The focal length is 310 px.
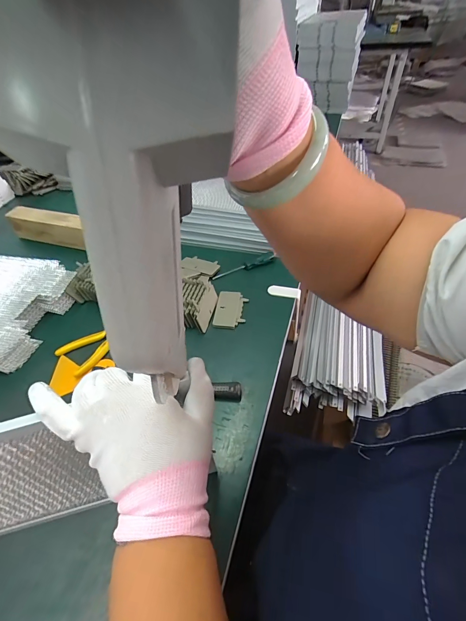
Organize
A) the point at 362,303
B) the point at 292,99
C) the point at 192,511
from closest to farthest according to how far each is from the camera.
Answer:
the point at 292,99 → the point at 192,511 → the point at 362,303

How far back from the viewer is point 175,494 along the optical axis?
0.704ft

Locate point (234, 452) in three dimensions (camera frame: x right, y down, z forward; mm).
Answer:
(3, 189, 416)

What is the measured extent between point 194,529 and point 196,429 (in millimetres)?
64

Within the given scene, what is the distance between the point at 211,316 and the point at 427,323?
1.244 ft

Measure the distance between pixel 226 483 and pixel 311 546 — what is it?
4.71 inches

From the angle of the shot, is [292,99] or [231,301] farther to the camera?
[231,301]

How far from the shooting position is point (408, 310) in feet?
0.863

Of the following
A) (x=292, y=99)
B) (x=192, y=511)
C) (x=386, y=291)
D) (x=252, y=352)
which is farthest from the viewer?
(x=252, y=352)

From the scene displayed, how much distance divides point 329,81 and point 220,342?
3.977 ft

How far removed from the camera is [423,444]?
8.19 inches

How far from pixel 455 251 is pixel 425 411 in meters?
0.115

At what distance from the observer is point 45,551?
0.363 m

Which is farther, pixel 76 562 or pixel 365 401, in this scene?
pixel 365 401

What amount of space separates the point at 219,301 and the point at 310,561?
399 mm

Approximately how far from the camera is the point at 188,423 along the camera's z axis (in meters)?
0.242

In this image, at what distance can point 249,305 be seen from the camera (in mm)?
588

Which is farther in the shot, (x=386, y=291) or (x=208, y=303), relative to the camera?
(x=208, y=303)

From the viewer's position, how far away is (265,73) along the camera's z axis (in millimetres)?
129

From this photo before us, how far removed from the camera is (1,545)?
1.197 ft

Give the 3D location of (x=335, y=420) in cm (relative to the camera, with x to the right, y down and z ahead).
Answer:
(23.5, 25.2, 71.1)

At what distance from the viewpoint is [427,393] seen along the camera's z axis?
0.817ft

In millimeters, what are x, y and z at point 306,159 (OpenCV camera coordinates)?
(43, -88, 180)
